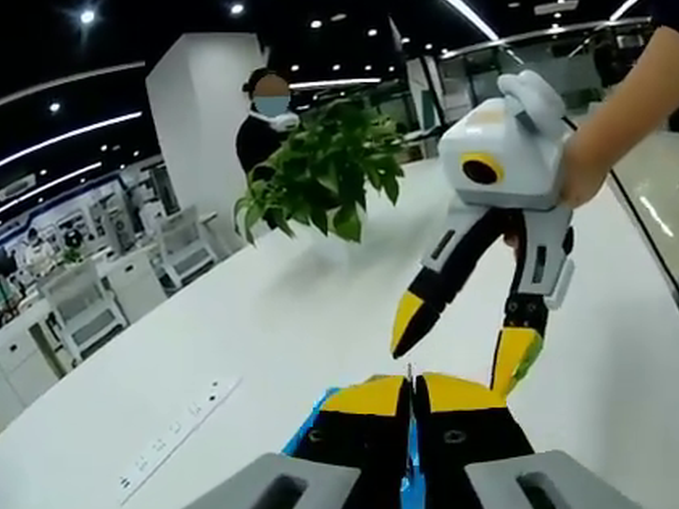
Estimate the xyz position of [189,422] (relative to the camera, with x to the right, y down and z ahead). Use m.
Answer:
(-0.223, 0.238, 0.408)

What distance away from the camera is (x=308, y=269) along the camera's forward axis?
2.657 ft

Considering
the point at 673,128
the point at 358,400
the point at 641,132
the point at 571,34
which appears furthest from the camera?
the point at 571,34

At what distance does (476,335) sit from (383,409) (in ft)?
1.110

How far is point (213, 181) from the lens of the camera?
3099mm

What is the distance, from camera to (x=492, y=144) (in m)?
0.170

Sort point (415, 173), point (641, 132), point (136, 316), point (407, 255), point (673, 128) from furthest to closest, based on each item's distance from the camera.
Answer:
point (673, 128) → point (136, 316) → point (415, 173) → point (407, 255) → point (641, 132)

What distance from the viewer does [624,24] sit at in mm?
3011

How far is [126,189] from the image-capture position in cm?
481.3

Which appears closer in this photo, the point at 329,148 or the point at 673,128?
the point at 329,148

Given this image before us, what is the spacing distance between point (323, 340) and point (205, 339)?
0.287 m

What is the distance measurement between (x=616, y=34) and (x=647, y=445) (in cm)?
623.0

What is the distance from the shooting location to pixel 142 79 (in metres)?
3.482

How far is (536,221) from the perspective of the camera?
0.191 meters

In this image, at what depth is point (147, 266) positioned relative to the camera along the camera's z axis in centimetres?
236.9

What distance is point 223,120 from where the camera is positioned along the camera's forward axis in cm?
308.6

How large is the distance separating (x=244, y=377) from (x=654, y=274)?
602 mm

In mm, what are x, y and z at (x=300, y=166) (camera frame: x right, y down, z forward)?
(-82, -175, 673)

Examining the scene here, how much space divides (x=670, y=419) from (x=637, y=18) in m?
6.409

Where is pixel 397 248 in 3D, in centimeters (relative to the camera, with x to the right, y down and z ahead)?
(12.8, -1.2, 74.4)

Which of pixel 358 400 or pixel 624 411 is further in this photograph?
pixel 624 411

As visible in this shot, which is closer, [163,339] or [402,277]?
[402,277]

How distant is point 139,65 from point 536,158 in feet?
14.756
